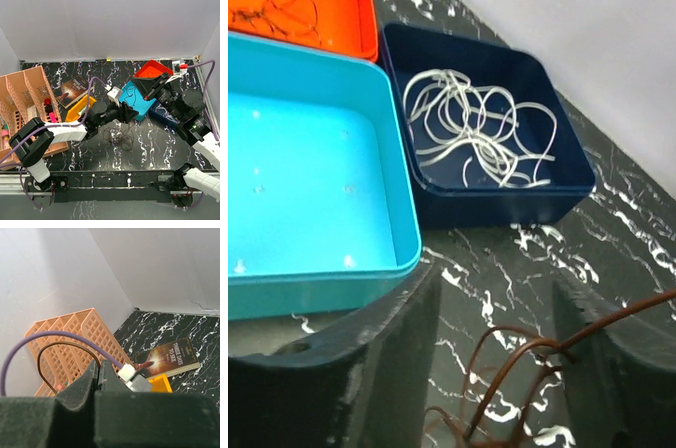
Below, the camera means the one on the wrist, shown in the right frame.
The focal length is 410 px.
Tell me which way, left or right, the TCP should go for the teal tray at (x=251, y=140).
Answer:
Left!
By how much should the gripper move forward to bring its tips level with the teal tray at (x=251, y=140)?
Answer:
About 16.2 cm along the axis.
